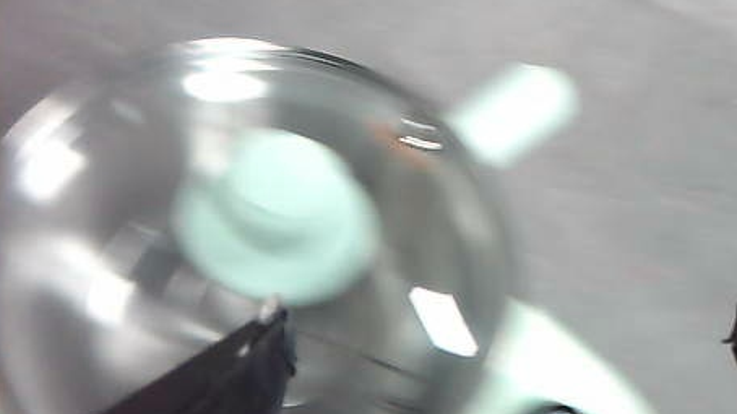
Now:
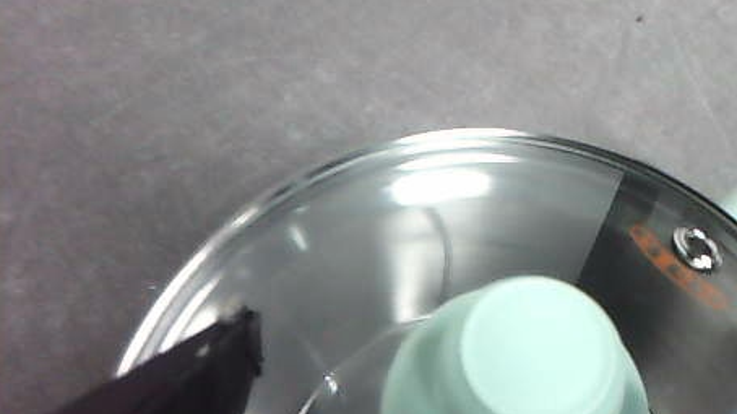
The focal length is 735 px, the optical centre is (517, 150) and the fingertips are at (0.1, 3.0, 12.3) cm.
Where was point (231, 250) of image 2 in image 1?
[66, 118]
